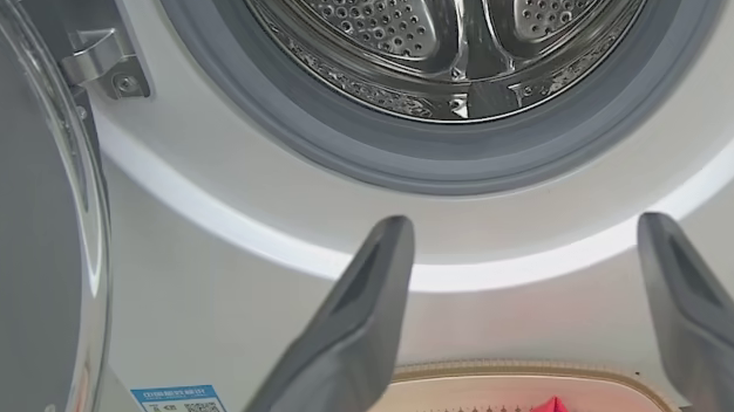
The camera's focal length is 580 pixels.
From where the picture was taken, the point at (260, 143) is about thirty-eight centimetres away.
Weighing the point at (358, 70) against the point at (169, 354) for camera distance, the nearer is the point at (358, 70).
The straight-line distance between the point at (347, 109) and the point at (486, 111) is nine centimetres.
The photo places the point at (486, 111) at a depth of thirty-seven centimetres.
The point at (347, 109) is at a depth of thirty-eight centimetres.
